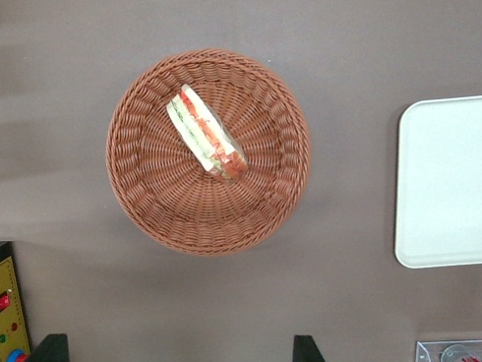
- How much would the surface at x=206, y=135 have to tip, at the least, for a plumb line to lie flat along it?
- approx. 47 degrees
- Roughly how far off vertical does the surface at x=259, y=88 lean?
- approx. 29 degrees
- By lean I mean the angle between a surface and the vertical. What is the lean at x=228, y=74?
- approx. 30 degrees
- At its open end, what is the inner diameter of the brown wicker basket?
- approx. 10.8 inches
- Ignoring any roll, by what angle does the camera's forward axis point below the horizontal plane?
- approx. 80 degrees
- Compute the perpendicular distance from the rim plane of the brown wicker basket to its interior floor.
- approx. 1.8 inches
